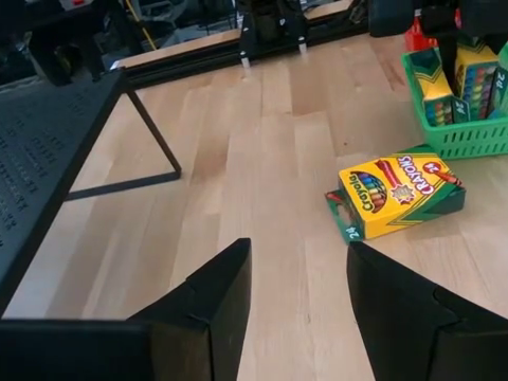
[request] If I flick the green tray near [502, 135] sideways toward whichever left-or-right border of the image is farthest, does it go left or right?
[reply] Left.
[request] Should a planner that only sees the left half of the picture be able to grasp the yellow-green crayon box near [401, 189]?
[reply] No.
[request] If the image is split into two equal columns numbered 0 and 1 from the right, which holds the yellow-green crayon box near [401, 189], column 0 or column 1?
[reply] Column 0.
